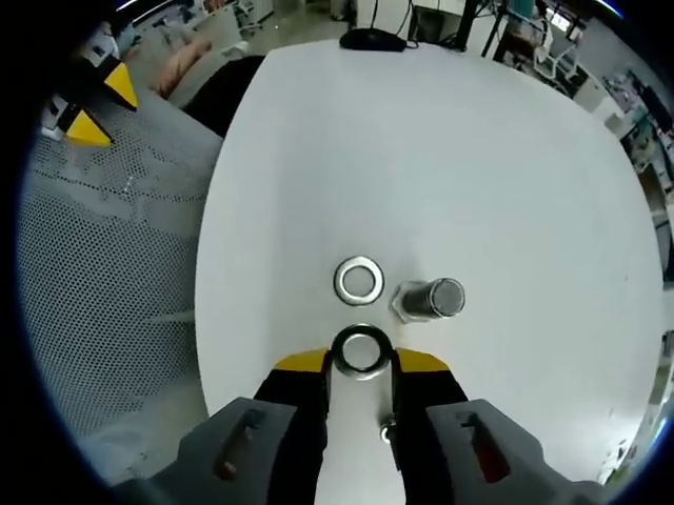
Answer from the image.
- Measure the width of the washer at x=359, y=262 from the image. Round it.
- Approximately 4 cm.
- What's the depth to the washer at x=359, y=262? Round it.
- Looks like 16 cm.
